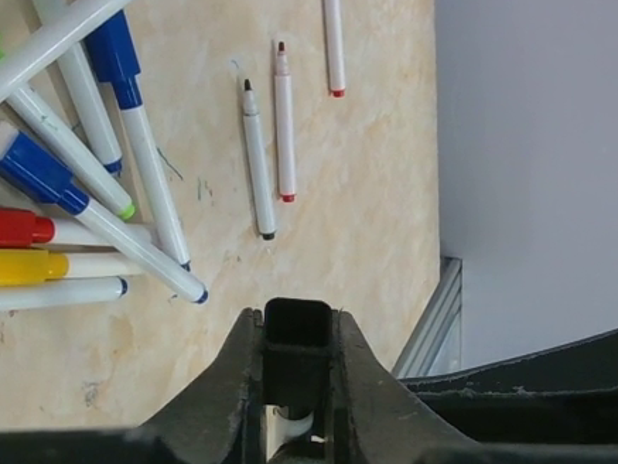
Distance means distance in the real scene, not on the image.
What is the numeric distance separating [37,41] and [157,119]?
80 millimetres

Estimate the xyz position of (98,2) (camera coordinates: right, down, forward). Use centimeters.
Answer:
(-6.6, -7.1, 18.9)

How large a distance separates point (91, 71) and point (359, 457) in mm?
194

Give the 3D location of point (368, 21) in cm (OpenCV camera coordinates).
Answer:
(4.1, -14.6, 42.9)

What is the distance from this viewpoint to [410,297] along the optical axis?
610mm

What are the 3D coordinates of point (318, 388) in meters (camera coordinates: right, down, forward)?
(0.002, 0.031, 0.122)

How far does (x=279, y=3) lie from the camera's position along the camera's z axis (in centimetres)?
32.7

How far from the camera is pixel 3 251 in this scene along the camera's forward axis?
0.18 m

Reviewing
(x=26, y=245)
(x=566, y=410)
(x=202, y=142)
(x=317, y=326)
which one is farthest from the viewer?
(x=202, y=142)

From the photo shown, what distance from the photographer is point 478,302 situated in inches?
31.18

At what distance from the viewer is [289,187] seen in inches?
13.76

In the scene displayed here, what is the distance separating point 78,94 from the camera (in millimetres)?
210

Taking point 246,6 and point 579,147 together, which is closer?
point 246,6

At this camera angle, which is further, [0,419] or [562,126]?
[562,126]

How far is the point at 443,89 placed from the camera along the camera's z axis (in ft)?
2.16

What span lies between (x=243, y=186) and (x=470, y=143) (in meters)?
0.42

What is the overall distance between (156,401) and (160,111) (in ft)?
0.44

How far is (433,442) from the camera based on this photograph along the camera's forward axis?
0.07 meters

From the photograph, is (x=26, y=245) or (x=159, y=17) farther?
(x=159, y=17)

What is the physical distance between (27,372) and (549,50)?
1.790 ft

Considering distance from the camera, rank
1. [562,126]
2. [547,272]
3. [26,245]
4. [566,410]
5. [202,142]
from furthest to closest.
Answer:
1. [547,272]
2. [562,126]
3. [202,142]
4. [26,245]
5. [566,410]

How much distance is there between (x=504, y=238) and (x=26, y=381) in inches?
23.91

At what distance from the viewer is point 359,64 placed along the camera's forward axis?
1.399 ft
